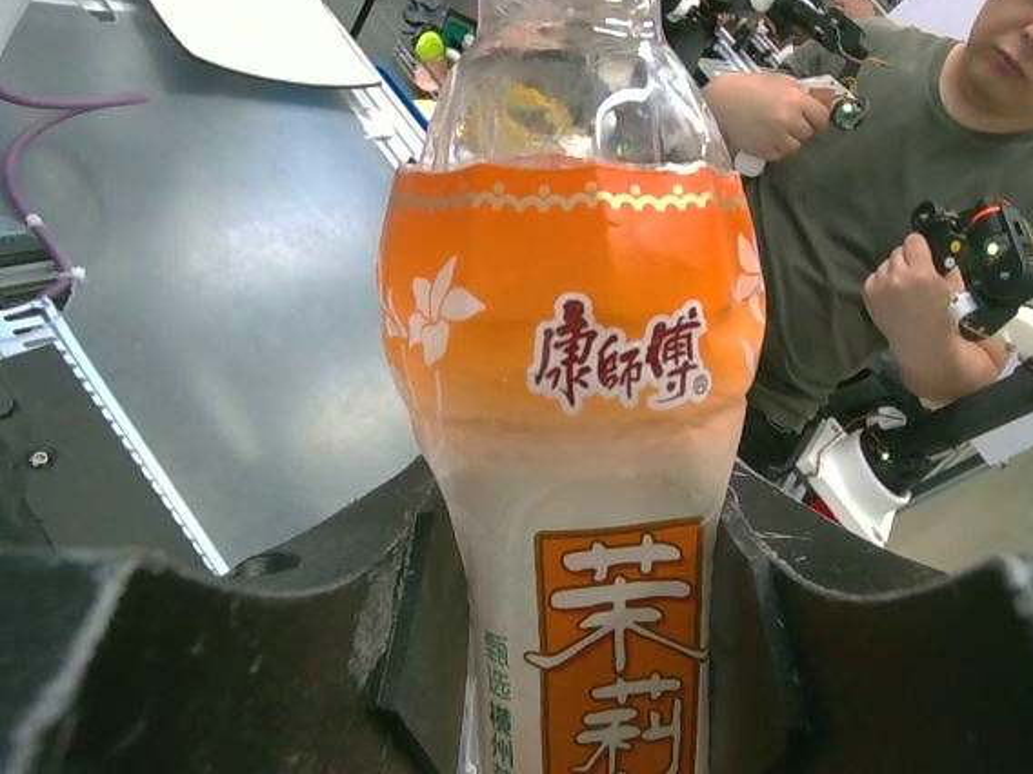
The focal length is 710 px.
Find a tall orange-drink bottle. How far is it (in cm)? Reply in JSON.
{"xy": [571, 287], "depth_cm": 8.2}
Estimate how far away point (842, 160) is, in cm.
93.9
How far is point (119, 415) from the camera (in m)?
0.442
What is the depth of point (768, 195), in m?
1.017
